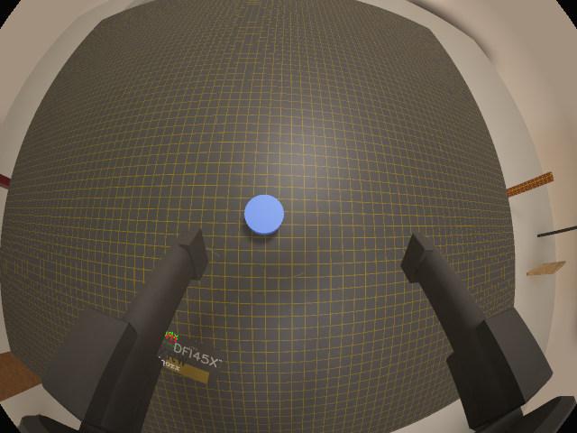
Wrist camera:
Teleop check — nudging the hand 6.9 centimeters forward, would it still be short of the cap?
Yes

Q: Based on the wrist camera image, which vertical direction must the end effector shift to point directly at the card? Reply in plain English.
Down, toward the card.

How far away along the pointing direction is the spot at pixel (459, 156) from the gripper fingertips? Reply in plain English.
Approx. 23.6 centimeters.

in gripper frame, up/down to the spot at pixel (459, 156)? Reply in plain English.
Just 2.3 centimeters up.

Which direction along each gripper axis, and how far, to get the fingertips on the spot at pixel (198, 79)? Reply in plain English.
To get to the spot at pixel (198, 79): 15.5 centimeters left, 12.7 centimeters up and 24.5 centimeters forward.

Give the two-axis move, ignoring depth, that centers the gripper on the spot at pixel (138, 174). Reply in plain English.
It needs 20.8 centimeters left and 0.6 centimeters up.

